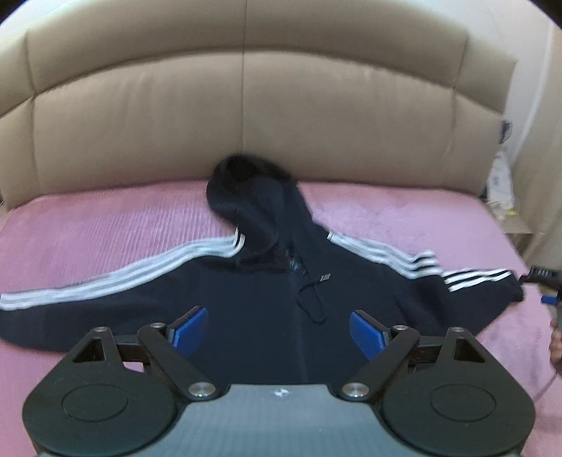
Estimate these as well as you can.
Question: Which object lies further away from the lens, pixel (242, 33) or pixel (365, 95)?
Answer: pixel (365, 95)

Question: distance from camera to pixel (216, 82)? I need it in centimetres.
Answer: It's about 53.7 cm away.

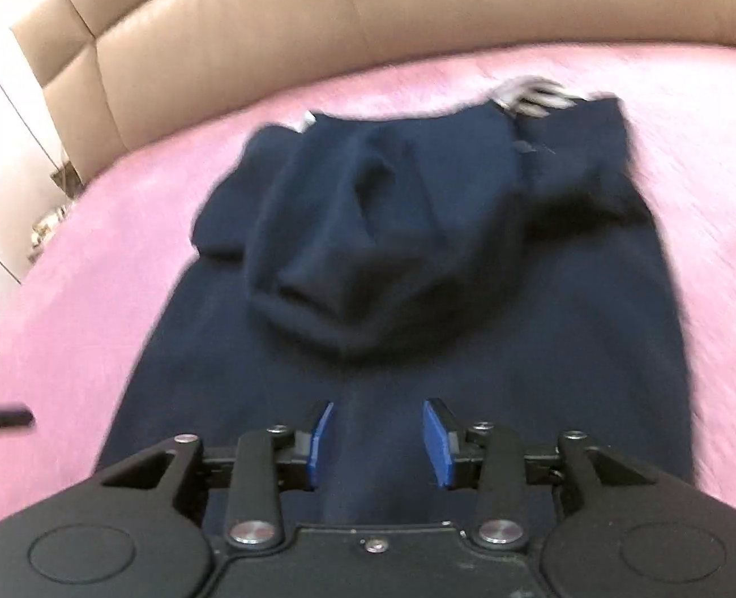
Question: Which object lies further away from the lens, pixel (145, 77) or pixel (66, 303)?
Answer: pixel (145, 77)

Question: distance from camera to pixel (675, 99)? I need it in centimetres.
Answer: It's about 39.7 cm away.

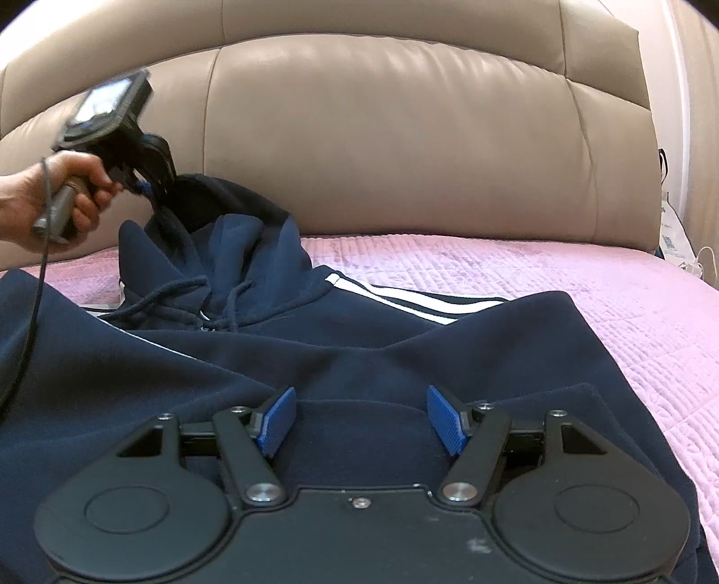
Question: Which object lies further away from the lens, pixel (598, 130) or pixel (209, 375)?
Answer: pixel (598, 130)

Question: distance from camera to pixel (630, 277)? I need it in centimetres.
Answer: It's about 38.1 cm away.

